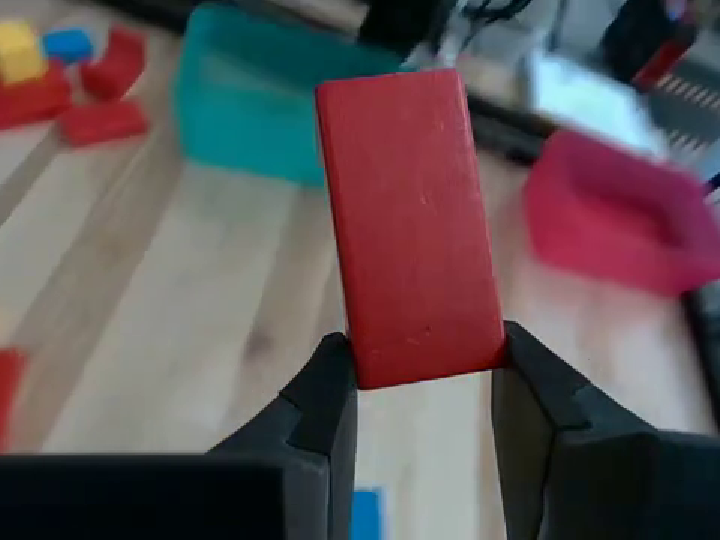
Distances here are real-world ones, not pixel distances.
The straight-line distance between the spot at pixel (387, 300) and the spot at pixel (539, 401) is 1.3 inches.
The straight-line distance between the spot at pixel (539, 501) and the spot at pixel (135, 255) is 12.9 inches.
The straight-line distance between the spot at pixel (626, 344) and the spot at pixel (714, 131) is 110.3 inches.
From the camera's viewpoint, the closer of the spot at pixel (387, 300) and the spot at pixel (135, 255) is the spot at pixel (387, 300).
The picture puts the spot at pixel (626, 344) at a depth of 17.4 inches.
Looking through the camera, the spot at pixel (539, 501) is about 2.6 inches away.
